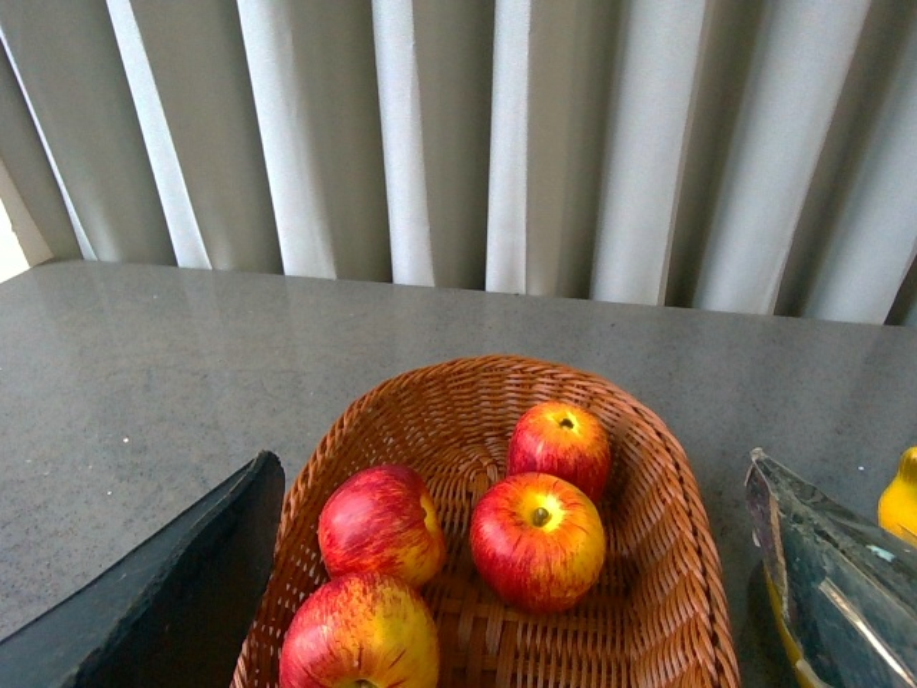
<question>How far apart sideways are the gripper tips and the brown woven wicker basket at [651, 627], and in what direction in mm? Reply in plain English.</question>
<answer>About 95 mm to the right.</answer>
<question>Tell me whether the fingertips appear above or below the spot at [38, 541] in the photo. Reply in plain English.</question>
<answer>The fingertips appear above the spot at [38, 541] in the photo.</answer>
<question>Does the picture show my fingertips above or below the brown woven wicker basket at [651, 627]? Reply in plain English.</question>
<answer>In the picture, the fingertips are above the brown woven wicker basket at [651, 627].</answer>
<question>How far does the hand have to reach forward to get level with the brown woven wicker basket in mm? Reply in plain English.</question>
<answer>113 mm in the pointing direction.</answer>
